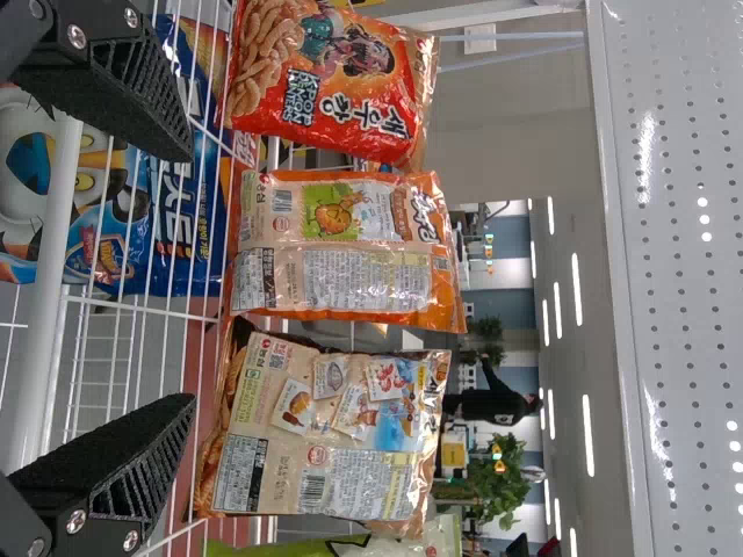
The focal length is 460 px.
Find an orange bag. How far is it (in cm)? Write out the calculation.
Pixel: (326, 76)
Opposite edges: (232, 52), (429, 100)
Apparent span = √((429 − 232)² + (100 − 52)²) = 203 px
Actual span ≈ 20.1 cm
Distance from the camera = focal length × actual span ÷ apparent span = 460 × 20.1 ÷ 203 = 45.5 cm
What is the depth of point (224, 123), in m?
0.43
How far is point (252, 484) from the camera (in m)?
0.36
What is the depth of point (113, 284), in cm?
42.5
